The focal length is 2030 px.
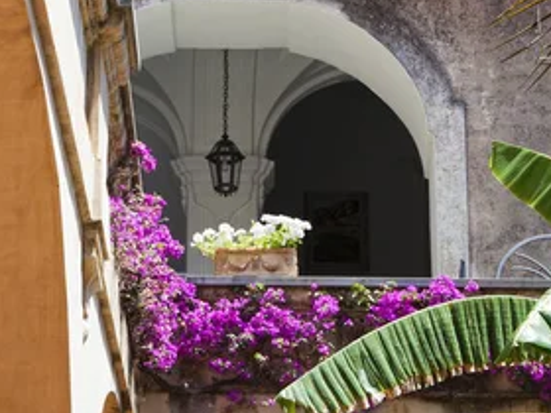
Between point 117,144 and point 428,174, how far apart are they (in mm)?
5591

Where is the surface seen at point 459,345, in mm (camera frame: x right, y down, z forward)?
(898, 677, 9886)

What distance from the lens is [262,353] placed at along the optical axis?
1208 cm

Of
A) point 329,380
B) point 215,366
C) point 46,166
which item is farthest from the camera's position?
point 215,366

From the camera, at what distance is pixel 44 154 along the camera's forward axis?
755 cm

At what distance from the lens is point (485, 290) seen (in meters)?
12.5

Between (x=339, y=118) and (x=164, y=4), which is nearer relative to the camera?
(x=164, y=4)

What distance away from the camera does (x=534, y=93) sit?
1500 cm

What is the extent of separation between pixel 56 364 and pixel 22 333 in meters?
0.20

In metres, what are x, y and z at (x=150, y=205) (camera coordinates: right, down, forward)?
(-0.66, -0.01, 10.80)

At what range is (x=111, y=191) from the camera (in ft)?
33.8

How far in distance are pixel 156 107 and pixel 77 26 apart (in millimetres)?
11415

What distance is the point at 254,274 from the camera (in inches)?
504

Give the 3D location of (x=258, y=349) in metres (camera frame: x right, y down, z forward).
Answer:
(-0.10, 0.85, 12.10)

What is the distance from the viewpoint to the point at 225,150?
18047mm

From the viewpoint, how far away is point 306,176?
71.8 feet

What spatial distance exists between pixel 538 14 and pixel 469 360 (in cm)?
568

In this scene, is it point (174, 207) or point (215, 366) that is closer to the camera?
point (215, 366)

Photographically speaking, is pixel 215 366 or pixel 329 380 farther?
pixel 215 366

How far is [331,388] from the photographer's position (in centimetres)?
1007

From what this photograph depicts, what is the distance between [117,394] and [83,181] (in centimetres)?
286

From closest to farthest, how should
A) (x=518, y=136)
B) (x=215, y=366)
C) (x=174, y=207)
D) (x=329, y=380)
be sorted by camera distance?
(x=329, y=380) → (x=215, y=366) → (x=518, y=136) → (x=174, y=207)

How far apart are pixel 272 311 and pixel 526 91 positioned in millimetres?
3715
